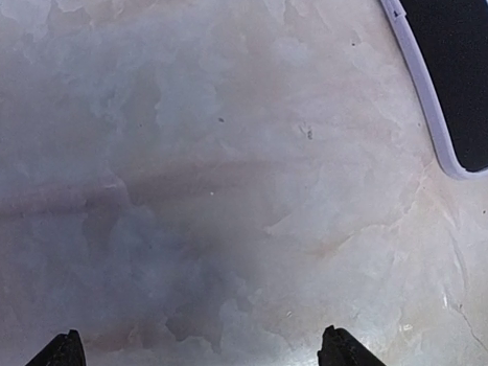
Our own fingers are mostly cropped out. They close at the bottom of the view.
Sideways move to line up with the phone @ [468, 85], please. I need it in meters. A rough figure will do.
Right: 0.13 m
How far should the end effector advance along its axis to be level with the phone @ [468, 85]? I need it in meters. A rough figure will do.
0.08 m
